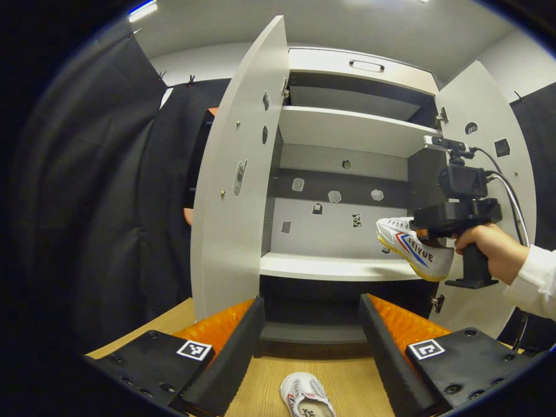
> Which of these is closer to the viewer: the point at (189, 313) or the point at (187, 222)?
point at (189, 313)
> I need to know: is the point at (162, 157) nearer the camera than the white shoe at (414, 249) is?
no
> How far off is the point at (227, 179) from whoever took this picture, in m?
0.231
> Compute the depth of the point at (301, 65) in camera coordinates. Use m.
0.479
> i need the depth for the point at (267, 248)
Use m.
0.645
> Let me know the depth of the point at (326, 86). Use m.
0.542
